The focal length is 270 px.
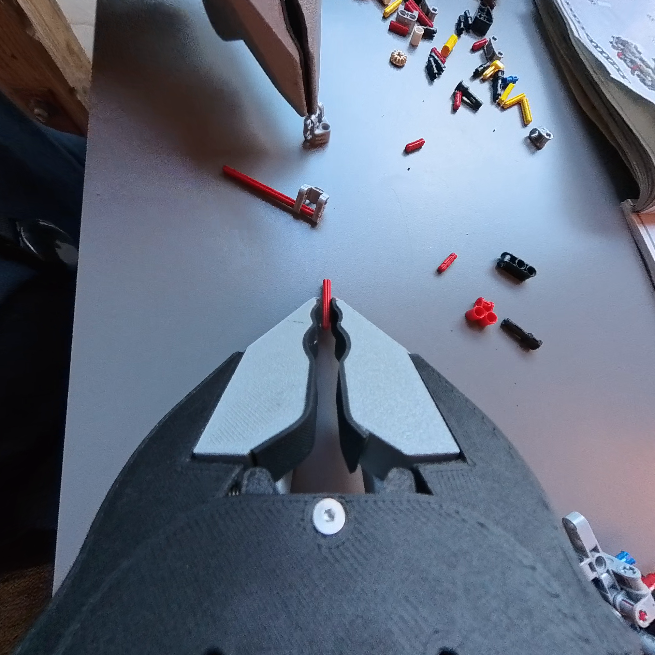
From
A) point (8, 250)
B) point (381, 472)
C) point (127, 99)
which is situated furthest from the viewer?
point (127, 99)

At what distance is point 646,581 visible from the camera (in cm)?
13.2

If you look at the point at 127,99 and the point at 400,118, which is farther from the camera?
the point at 400,118

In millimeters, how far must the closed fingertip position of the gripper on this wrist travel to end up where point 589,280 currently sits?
186

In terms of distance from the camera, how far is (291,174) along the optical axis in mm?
172

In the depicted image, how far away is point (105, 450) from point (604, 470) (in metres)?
0.26

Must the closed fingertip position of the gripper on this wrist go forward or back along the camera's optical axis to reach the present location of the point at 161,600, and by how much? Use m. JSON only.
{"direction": "back", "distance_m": 0.112}

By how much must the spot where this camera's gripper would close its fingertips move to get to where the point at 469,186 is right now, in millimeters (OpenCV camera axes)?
(100, -85, 41)

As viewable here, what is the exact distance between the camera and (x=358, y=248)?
0.549 feet

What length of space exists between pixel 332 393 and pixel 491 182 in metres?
0.19

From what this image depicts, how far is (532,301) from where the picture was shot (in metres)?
0.18

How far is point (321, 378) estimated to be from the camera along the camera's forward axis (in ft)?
0.47

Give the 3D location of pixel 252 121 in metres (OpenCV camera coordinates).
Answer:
(-0.048, -0.132, 0.176)

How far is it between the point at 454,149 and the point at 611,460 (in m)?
0.22

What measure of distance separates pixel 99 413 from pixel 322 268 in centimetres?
12.9

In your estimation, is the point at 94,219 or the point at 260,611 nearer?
the point at 260,611

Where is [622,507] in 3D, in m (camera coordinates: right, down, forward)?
(0.165, 0.101, 0.154)

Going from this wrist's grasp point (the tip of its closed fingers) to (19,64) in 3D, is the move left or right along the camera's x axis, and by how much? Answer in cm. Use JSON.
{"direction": "left", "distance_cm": 71.5}

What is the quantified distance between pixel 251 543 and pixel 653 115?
0.34 metres

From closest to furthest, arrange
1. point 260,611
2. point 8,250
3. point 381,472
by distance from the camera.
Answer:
point 260,611, point 381,472, point 8,250

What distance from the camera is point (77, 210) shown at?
17.4cm

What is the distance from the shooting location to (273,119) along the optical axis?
180 mm

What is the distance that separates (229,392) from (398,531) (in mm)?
55

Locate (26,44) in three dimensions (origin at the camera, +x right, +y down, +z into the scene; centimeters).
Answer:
(-66.6, -62.6, 60.8)

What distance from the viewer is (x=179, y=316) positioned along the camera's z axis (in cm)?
14.1

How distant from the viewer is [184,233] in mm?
152

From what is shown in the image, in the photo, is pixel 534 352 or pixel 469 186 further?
pixel 469 186
